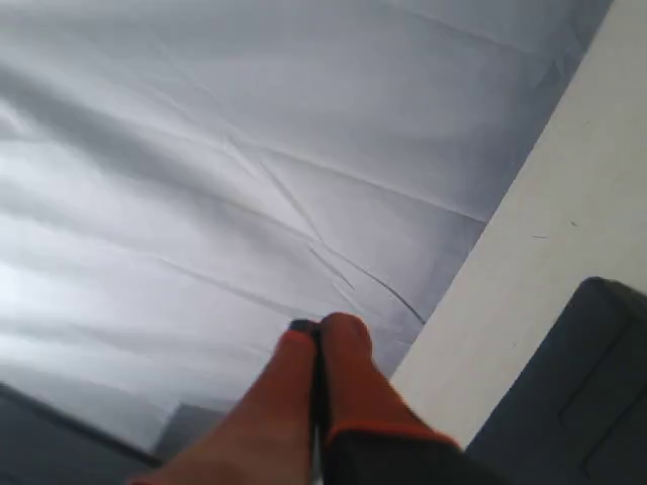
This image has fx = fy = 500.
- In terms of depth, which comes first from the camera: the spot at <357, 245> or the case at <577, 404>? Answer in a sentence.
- Of the two, the spot at <357, 245> and the case at <577, 404>, the one nearest the camera is the case at <577, 404>.
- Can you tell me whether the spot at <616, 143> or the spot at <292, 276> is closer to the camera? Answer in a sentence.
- In this photo, of the spot at <616, 143> and the spot at <292, 276>, the one closer to the camera is the spot at <616, 143>.
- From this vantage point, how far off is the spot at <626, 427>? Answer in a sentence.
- From where the picture was taken, the spot at <626, 427> is about 31.1cm away.
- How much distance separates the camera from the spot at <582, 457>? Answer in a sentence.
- The spot at <582, 457> is at a depth of 33.6cm.
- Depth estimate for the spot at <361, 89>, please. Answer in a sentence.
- Looking through the camera, the spot at <361, 89> is about 69.4cm away.
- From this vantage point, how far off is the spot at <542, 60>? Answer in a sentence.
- The z-distance from the camera to the spot at <542, 60> is 66.4cm.
